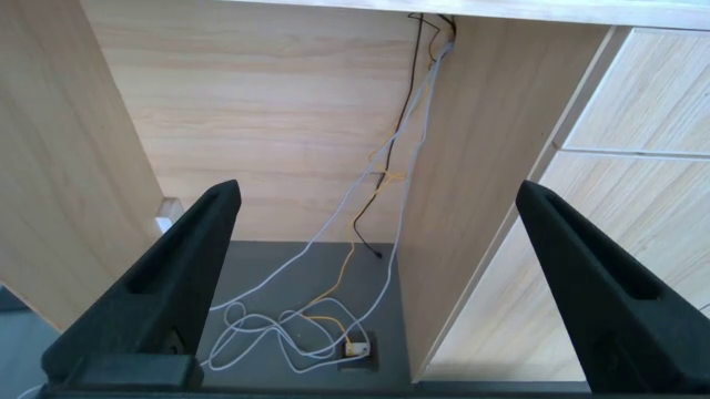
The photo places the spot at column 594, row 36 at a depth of 0.347 metres.
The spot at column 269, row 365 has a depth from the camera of 1.002 metres.
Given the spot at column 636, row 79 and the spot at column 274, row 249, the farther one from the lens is the spot at column 274, row 249.
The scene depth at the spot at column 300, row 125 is 0.918 metres.
